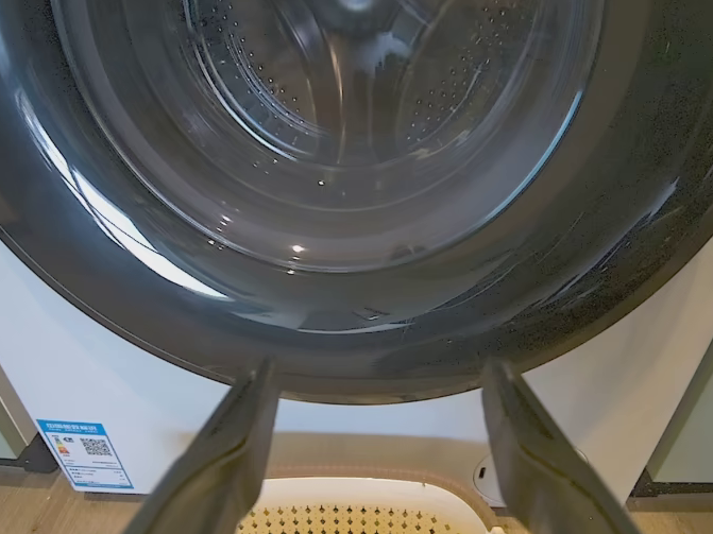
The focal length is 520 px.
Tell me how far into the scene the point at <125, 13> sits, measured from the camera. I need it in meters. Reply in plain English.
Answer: In this image, the depth of the point at <125, 13> is roughly 0.306 meters.
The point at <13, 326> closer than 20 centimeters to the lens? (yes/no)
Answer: no
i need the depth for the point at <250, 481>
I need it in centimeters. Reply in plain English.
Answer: Relative to the camera, the point at <250, 481> sits at a depth of 8.4 centimeters.
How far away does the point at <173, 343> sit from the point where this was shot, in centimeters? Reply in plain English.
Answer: The distance from the camera to the point at <173, 343> is 37.9 centimeters.
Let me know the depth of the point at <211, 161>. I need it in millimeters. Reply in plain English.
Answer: The z-distance from the camera to the point at <211, 161> is 352 millimeters.
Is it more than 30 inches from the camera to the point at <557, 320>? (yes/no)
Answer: no
